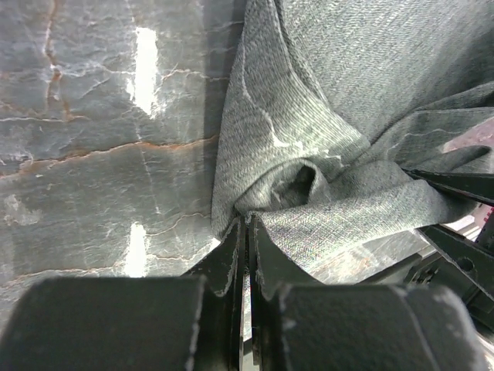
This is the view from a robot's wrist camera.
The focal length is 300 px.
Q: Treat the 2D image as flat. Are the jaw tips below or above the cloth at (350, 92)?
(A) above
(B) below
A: B
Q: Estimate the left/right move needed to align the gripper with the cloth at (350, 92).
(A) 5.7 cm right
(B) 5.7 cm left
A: A
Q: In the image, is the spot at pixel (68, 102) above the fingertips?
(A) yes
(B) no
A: A
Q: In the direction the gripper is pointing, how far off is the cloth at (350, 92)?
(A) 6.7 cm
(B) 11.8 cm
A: A
